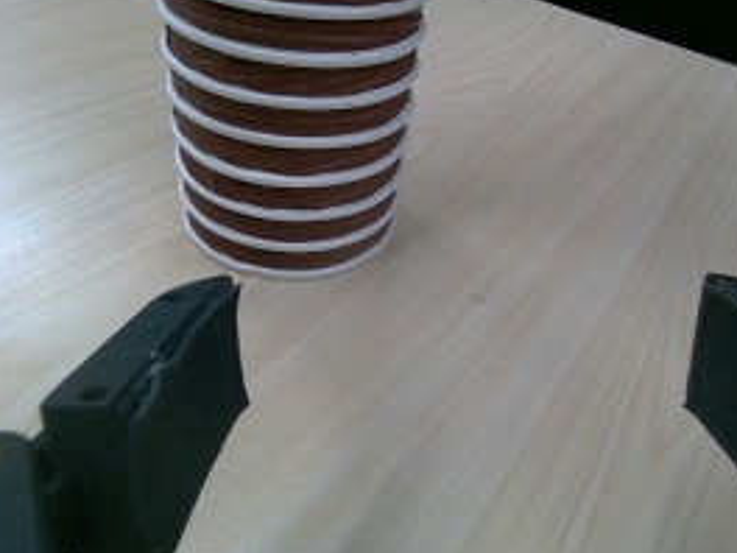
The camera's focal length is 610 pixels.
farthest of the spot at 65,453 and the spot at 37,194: spot at 37,194
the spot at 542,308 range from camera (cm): 23
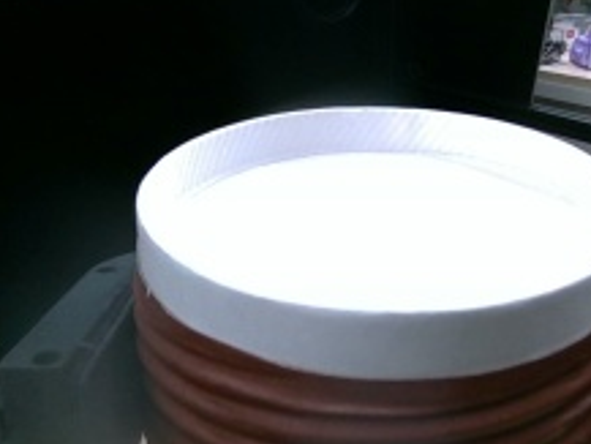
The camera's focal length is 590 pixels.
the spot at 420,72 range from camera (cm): 143
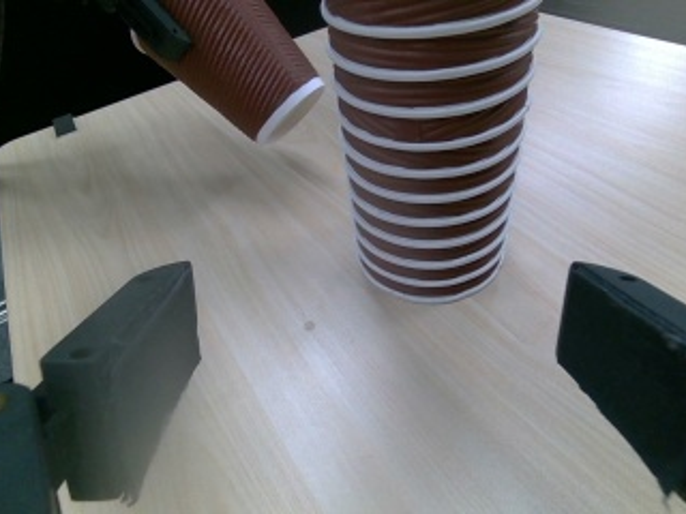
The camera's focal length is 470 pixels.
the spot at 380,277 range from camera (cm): 26
